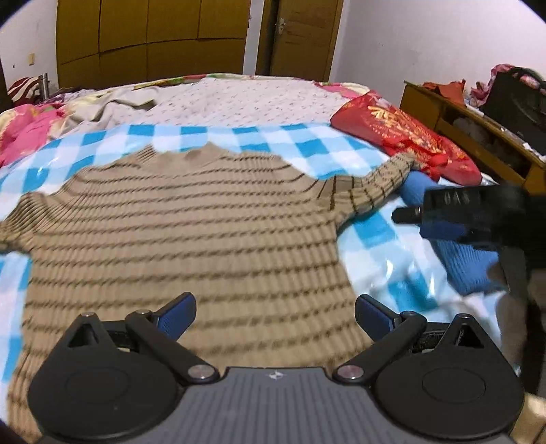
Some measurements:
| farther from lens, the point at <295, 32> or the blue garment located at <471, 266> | The point at <295, 32> |
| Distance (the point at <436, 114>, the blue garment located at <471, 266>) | 1301 millimeters |
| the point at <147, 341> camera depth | 71 millimeters |
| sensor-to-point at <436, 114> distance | 1079 millimeters |
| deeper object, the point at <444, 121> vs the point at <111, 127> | The point at <444, 121> |
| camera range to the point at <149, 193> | 299 millimeters |
